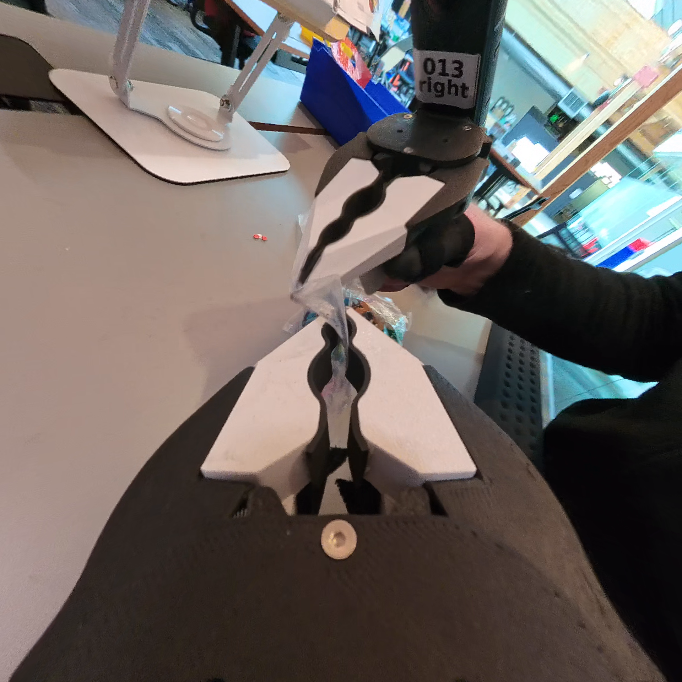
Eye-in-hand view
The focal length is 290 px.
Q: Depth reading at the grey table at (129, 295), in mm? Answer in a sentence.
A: In camera coordinates, the grey table at (129, 295) has a depth of 206 mm.
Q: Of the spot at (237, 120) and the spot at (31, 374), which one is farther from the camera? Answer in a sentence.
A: Of the spot at (31, 374) and the spot at (237, 120), the more remote from the camera is the spot at (237, 120).
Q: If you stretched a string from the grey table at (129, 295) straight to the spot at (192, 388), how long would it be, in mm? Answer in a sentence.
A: The distance separating the grey table at (129, 295) and the spot at (192, 388) is roughly 84 mm.
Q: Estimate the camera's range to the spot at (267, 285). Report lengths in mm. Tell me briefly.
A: The camera depth at the spot at (267, 285) is 282 mm.
